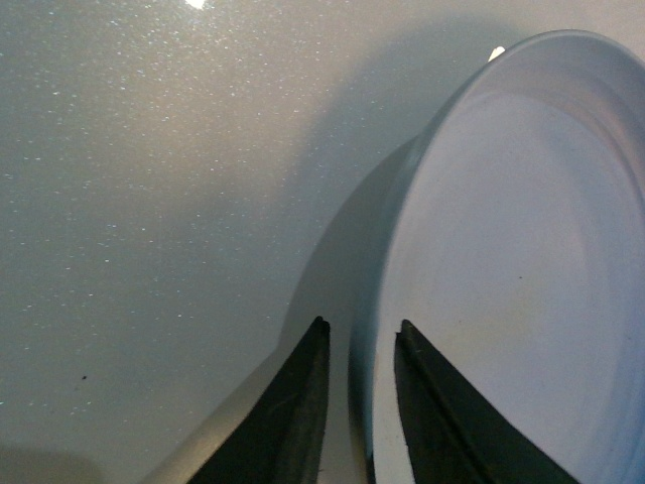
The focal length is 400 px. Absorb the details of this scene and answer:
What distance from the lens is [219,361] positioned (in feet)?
0.33

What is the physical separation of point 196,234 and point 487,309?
3.87 inches

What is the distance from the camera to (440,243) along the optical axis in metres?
0.12

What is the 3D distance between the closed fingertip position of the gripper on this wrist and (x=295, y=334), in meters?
0.02

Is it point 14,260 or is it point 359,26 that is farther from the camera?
point 359,26

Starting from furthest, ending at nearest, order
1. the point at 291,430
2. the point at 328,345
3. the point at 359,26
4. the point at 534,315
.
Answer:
1. the point at 534,315
2. the point at 359,26
3. the point at 328,345
4. the point at 291,430

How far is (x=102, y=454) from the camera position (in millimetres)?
86

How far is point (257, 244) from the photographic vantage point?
10.4cm

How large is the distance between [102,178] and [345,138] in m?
0.07

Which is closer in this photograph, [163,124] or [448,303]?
[163,124]

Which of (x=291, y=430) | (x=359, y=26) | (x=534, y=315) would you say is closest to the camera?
(x=291, y=430)

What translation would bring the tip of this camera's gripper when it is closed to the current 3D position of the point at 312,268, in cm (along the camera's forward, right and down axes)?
(1.0, -1.1, -1.5)

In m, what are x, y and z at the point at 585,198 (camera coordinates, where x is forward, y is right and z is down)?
(0.166, 0.110, -0.020)

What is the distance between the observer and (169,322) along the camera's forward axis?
94 mm

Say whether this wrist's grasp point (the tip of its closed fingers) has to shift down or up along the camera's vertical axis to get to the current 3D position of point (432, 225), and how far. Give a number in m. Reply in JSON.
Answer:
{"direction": "up", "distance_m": 0.028}

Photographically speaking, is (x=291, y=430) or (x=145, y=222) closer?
(x=291, y=430)

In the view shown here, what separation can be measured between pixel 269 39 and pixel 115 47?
0.04 m

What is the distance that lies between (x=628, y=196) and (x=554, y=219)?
52 mm

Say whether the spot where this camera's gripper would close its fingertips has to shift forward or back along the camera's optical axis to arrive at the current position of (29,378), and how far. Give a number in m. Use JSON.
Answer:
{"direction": "back", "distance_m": 0.021}

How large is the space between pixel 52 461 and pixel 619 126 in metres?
0.22

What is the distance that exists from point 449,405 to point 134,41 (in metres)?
0.10

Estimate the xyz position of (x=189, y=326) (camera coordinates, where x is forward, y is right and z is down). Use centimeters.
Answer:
(9.6, -3.1, 1.9)

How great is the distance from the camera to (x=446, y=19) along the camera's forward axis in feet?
0.45

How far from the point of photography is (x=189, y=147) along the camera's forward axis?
0.315 feet

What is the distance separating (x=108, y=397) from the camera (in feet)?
0.29

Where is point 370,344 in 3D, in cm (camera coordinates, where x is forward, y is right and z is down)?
(10.5, 1.3, 2.6)

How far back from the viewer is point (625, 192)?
0.583 ft
